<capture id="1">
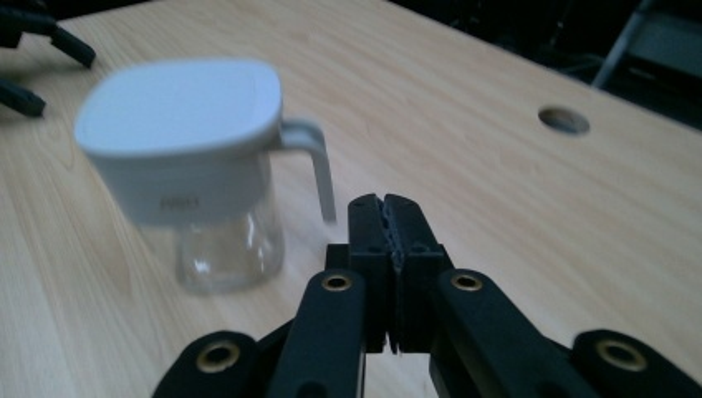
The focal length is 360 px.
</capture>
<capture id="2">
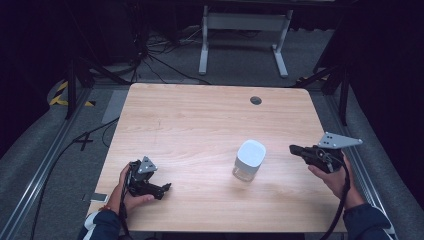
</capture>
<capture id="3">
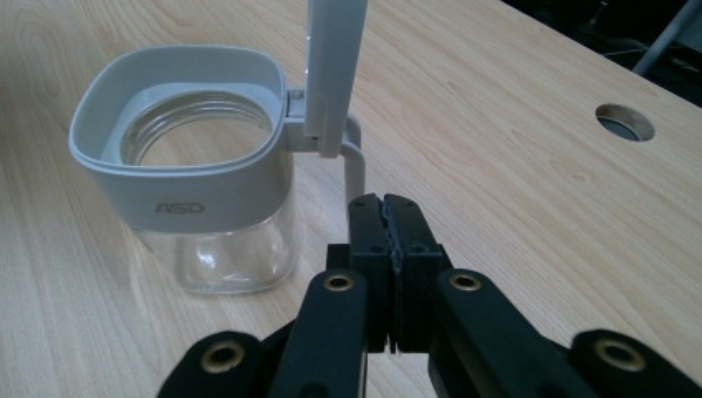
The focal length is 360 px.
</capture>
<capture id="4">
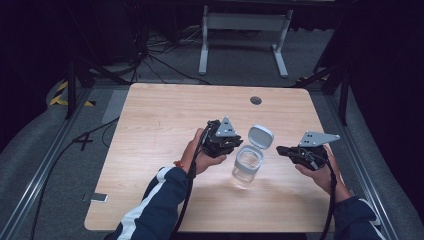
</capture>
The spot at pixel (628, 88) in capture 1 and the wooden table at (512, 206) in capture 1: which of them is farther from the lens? The spot at pixel (628, 88) in capture 1.
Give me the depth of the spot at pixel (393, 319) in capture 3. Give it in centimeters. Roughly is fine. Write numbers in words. Eight centimetres.
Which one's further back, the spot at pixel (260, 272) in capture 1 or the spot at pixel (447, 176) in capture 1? The spot at pixel (447, 176) in capture 1.
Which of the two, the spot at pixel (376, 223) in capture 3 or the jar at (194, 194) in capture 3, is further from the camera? The jar at (194, 194) in capture 3.
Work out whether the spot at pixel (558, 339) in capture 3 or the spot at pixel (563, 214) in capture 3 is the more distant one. The spot at pixel (563, 214) in capture 3.
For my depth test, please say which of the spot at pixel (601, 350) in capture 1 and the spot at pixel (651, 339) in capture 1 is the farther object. The spot at pixel (651, 339) in capture 1.
